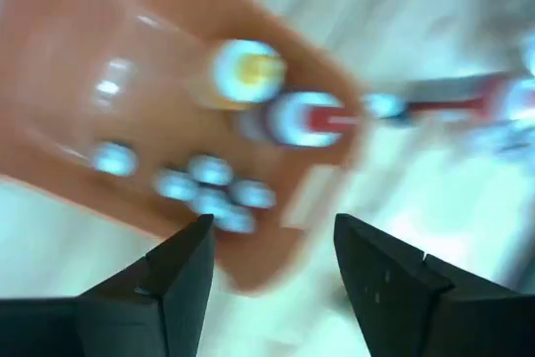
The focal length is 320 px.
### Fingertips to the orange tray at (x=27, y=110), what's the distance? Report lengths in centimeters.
19 cm

